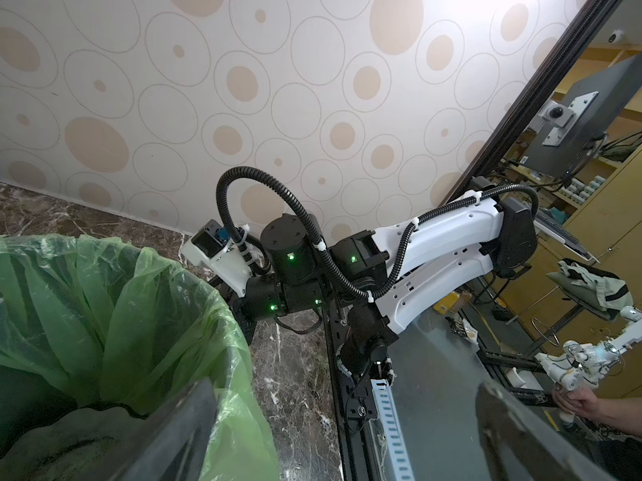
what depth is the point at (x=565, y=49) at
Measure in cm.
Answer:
About 53 centimeters.
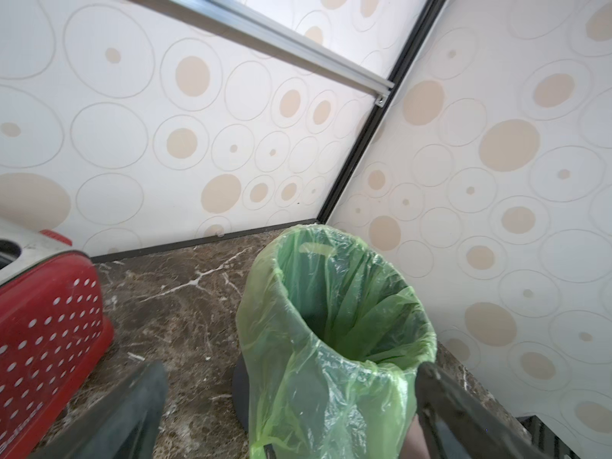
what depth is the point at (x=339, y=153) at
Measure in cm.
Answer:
About 81 centimeters.
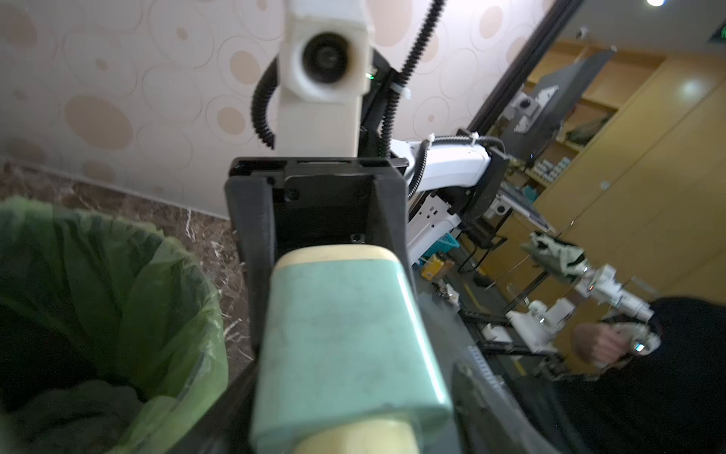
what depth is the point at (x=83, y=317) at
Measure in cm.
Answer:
About 23 centimeters.
